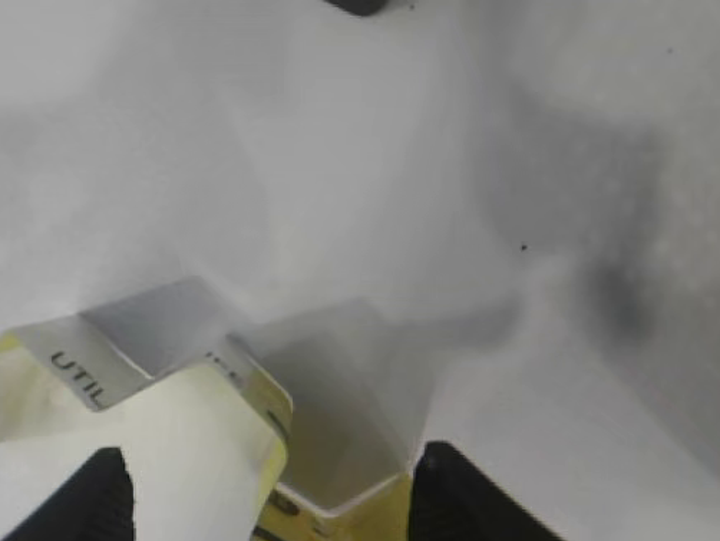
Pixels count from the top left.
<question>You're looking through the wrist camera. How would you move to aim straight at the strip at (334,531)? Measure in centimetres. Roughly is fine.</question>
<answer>right by 2 centimeters, down by 4 centimeters</answer>
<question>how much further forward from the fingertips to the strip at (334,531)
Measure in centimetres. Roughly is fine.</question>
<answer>about 3 centimeters</answer>
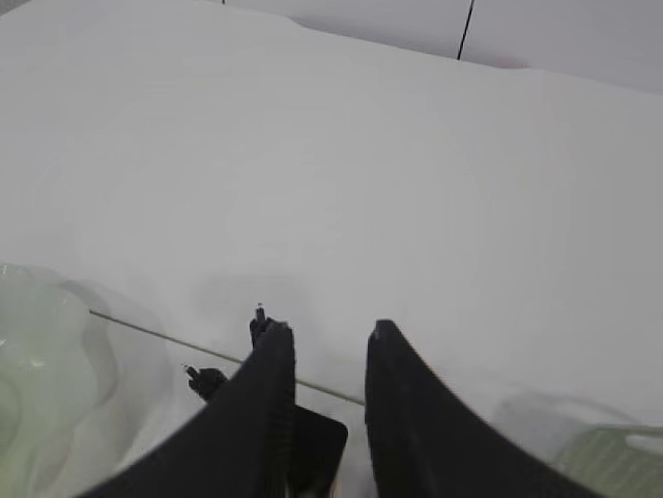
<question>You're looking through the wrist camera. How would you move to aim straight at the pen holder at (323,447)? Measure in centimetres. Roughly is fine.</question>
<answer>left by 0 centimeters, down by 14 centimeters</answer>
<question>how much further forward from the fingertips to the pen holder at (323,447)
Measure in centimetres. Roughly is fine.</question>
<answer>about 10 centimeters</answer>
